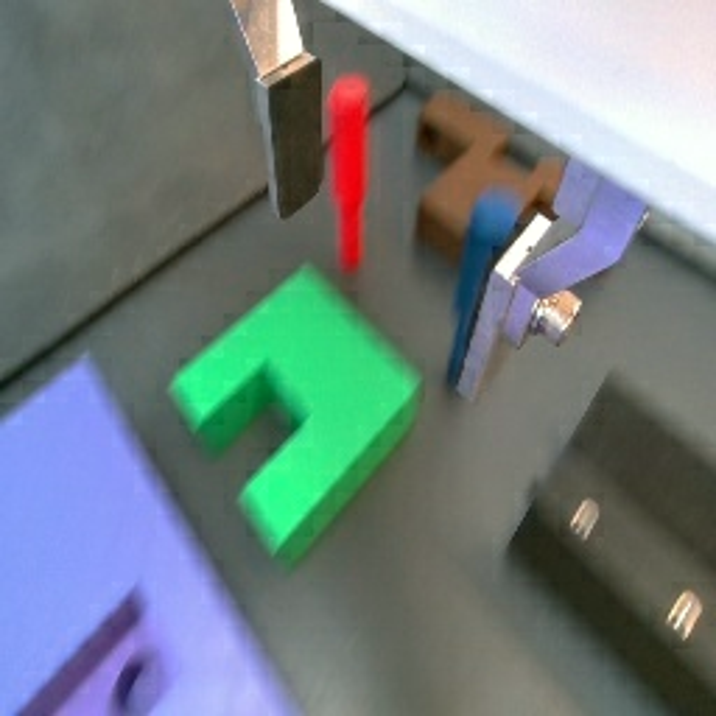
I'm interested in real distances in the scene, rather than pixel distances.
The distance of the spot at x=177, y=297 from the spot at x=560, y=541 is about 0.270 m.
Of the spot at x=328, y=423 and the spot at x=560, y=541, the camera is farther from the spot at x=328, y=423.
For the spot at x=543, y=465 versus the spot at x=177, y=297, closer to the camera is the spot at x=543, y=465.
